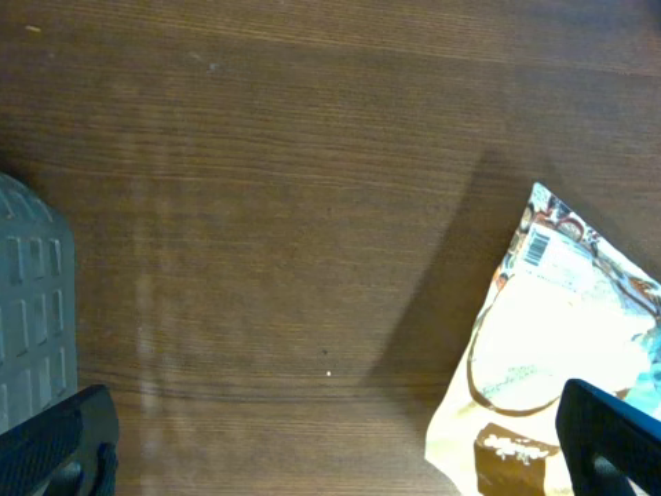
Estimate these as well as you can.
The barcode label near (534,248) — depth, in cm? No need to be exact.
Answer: 32 centimetres, roughly.
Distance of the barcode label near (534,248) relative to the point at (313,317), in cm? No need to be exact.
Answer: I get 17 centimetres.
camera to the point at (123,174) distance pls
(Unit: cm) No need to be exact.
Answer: Approximately 33 centimetres.
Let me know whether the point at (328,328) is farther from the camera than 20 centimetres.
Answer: Yes
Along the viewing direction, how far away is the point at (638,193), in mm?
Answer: 349 millimetres, roughly.
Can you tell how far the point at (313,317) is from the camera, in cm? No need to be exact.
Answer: Estimated at 34 centimetres.
